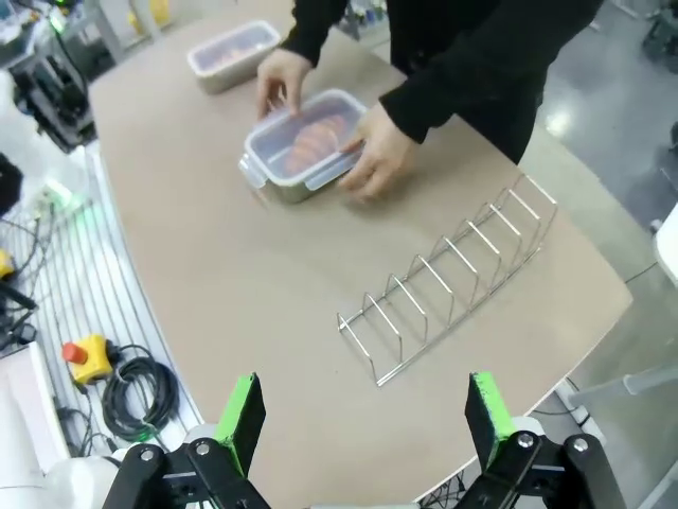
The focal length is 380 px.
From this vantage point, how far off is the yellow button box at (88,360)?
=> Roughly 23.2 in.
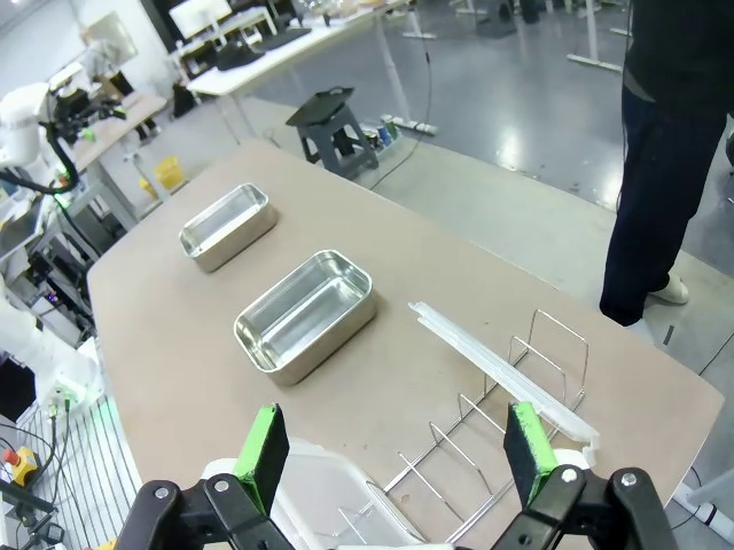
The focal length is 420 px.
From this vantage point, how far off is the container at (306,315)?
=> Roughly 24.0 in.
